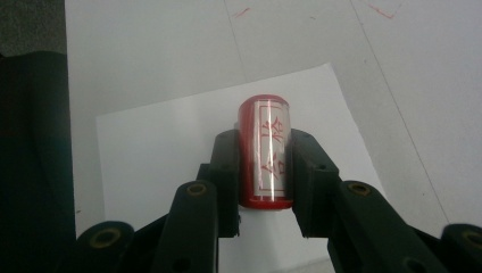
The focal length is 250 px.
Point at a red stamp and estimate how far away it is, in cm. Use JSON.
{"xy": [265, 154], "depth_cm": 9.1}
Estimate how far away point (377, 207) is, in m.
0.062
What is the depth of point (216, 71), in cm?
15.8
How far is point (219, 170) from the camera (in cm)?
7.6
